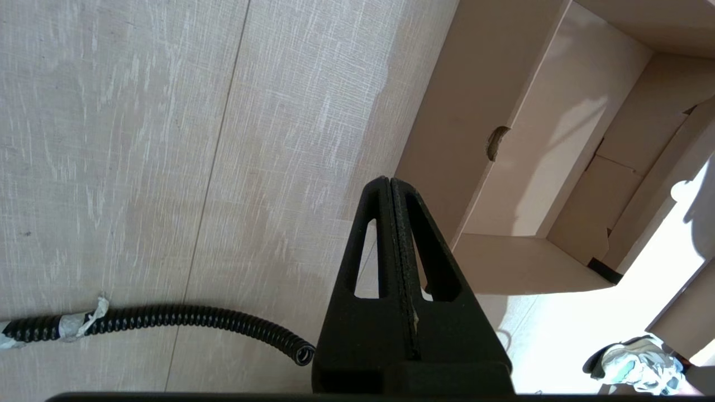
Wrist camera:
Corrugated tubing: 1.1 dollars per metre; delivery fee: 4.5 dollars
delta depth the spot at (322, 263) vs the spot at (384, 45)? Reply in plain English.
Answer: My estimate is 8.9 cm.
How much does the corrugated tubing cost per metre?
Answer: 1.1 dollars
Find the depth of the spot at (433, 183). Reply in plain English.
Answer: I'd say 32.7 cm.
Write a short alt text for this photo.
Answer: A black gripper points across a pale wood-look floor, with a cardboard box on the right and a black ribbed tube at the lower left.
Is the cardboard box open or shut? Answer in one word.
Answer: Open
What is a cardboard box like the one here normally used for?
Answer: Storing or shipping things
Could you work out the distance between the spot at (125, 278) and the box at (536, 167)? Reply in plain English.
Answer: It comes to 46.9 cm.
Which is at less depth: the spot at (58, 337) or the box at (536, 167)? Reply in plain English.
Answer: The spot at (58, 337) is the nearer one.
